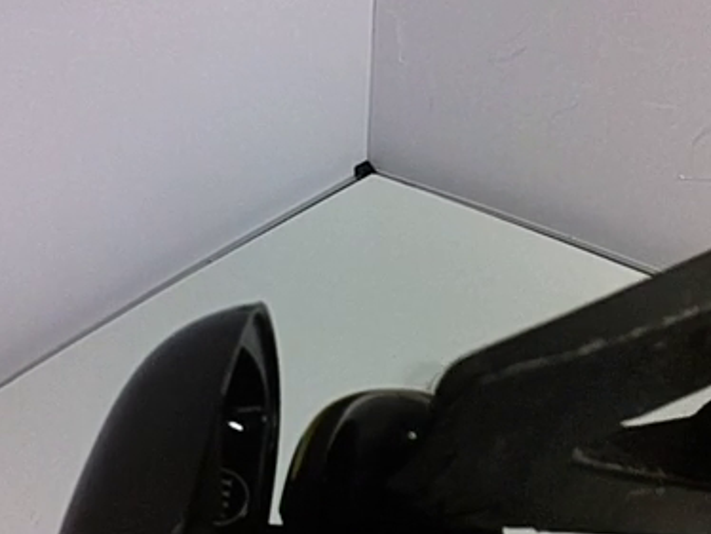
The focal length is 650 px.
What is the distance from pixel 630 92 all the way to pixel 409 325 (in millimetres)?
377

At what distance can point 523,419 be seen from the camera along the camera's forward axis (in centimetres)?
5.3

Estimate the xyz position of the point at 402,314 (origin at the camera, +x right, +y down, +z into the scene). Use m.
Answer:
(0.047, 0.048, 0.645)

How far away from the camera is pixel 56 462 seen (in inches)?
18.48

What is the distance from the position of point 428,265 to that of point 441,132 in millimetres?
235

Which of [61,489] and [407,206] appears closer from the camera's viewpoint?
[61,489]

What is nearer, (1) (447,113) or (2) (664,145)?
(2) (664,145)

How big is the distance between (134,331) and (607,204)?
1.884 ft

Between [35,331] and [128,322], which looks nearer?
[35,331]

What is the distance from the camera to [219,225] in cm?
76.0

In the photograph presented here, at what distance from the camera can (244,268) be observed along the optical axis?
711mm

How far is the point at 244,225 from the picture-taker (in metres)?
0.793

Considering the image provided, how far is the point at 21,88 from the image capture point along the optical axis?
0.491 m

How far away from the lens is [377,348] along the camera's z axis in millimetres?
598

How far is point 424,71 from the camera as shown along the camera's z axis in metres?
0.839

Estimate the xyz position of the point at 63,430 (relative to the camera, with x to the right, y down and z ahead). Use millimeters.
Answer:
(-250, 137, 501)
